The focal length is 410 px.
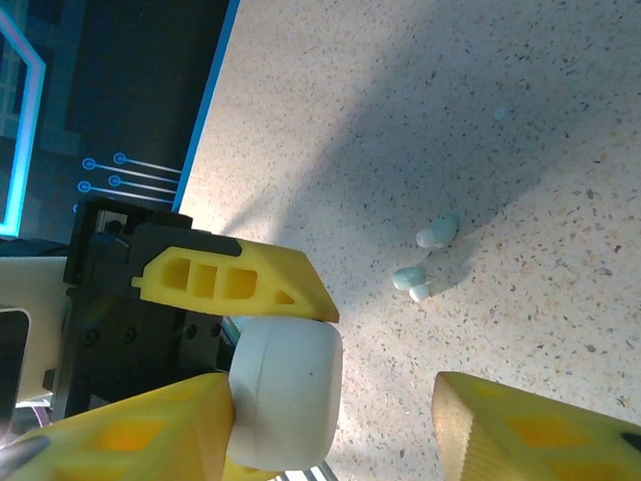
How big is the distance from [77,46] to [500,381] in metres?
0.627

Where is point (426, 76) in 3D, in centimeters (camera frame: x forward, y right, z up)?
(28.6, 7.5, 11.6)

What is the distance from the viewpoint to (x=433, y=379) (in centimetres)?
25.2

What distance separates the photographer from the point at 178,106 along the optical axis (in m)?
0.640

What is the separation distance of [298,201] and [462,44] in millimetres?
192

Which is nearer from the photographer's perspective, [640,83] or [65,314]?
[65,314]

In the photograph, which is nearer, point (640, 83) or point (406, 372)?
point (640, 83)

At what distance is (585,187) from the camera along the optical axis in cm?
19.9

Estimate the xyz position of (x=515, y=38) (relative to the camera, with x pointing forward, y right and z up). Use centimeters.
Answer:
(23.7, 11.5, 11.9)

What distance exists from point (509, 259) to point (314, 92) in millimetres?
252

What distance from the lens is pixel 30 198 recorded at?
583 millimetres

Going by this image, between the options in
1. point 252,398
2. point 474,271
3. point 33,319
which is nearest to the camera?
point 252,398

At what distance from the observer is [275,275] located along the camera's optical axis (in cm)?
12.6

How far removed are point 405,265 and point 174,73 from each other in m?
0.516

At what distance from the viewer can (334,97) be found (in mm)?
367

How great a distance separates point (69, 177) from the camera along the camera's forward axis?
1.962 feet

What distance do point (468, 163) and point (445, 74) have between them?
6.9 centimetres

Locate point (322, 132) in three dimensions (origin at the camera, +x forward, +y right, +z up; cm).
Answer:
(37.3, 0.2, 9.9)

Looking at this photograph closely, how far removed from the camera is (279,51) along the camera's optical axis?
0.454 m

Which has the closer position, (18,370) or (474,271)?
(18,370)

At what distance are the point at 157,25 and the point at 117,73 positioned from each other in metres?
0.088

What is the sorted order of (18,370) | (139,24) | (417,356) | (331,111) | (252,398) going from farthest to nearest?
(139,24)
(331,111)
(417,356)
(18,370)
(252,398)

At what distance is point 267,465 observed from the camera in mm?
103
